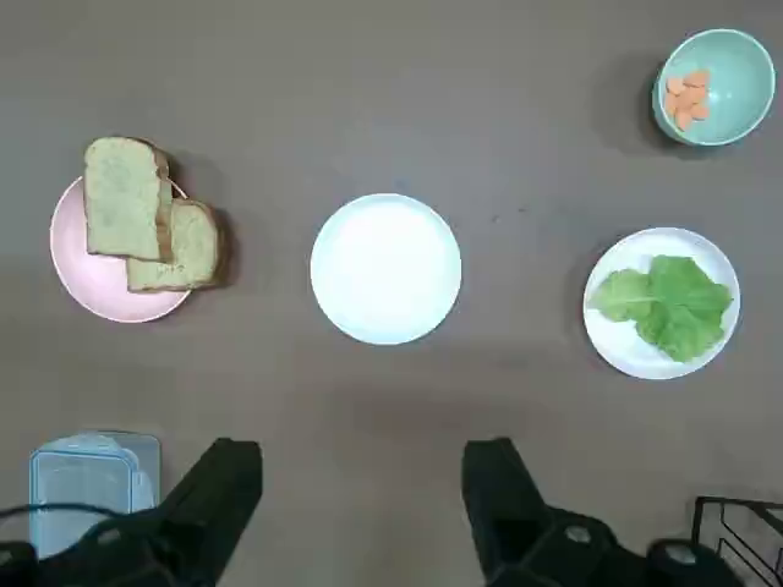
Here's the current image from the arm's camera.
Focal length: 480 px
Input: What's the minimum gripper opening that fits around the tan bread slice at (126, 171)? [millimeters] No need to be exact.
Output: ~107 millimetres.
Input: What's the minimum gripper opening that fits around the green lettuce leaf at (675, 305)? [millimeters] No need to be exact.
Output: ~142 millimetres.
Input: The tan bread slice at (126, 171) to the pale green bowl at (735, 58), how far? [millimeters] No need to be exact.
Output: ~711 millimetres.
